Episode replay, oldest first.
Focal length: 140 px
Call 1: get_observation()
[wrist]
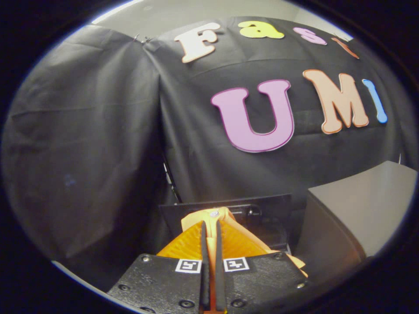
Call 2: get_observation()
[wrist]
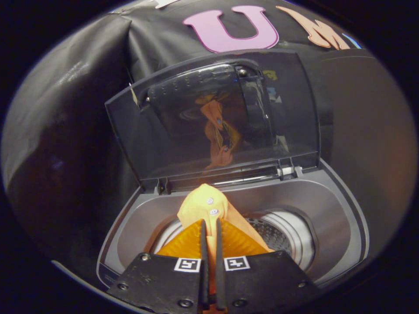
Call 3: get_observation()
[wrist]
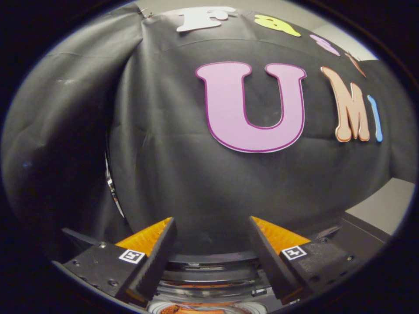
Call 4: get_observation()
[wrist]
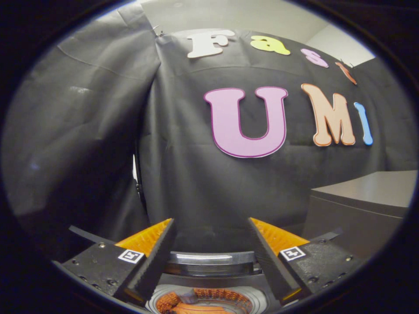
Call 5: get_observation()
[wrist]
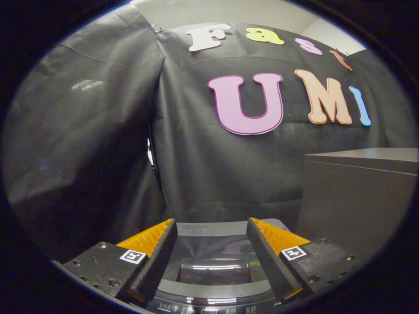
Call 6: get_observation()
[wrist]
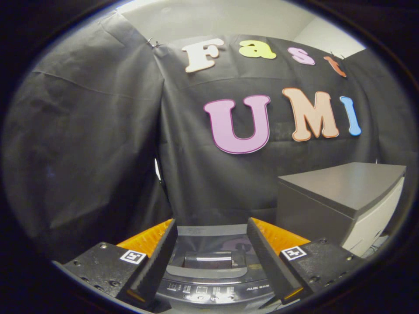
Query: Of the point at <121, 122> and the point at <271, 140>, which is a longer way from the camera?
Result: the point at <271, 140>
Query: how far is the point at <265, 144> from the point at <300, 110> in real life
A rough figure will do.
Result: 0.27 meters
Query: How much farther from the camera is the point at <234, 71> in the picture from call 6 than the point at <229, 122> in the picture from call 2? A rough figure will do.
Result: 0.41 meters
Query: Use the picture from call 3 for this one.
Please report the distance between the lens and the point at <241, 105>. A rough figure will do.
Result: 0.34 meters
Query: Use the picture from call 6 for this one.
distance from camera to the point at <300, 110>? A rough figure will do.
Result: 0.54 meters
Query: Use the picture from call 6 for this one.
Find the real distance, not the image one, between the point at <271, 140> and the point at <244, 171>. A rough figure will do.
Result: 0.21 meters
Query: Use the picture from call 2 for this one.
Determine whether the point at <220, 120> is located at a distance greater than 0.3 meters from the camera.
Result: no
